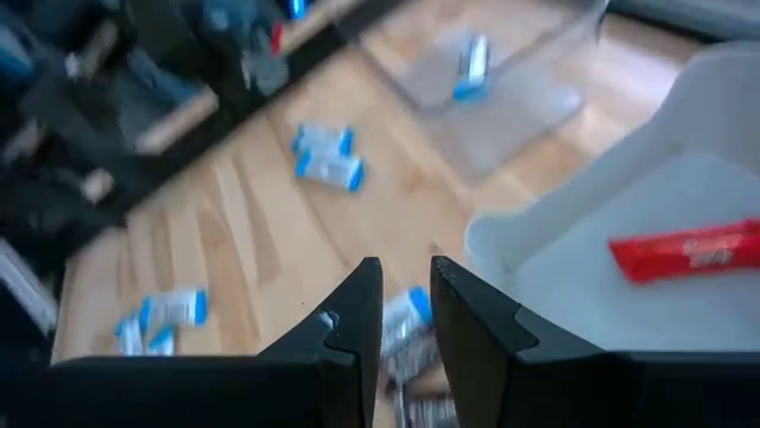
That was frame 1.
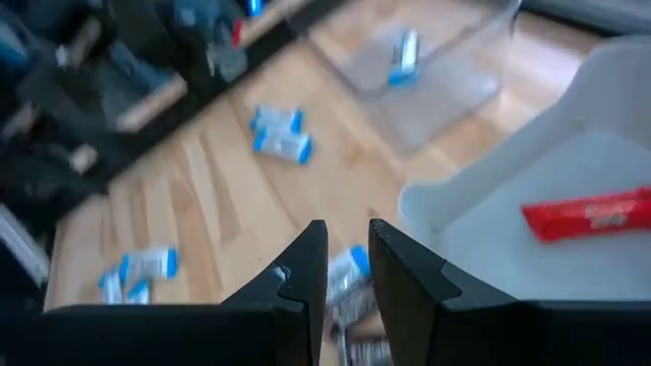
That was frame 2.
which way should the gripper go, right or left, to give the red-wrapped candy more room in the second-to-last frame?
Left
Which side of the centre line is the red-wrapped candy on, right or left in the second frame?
Right
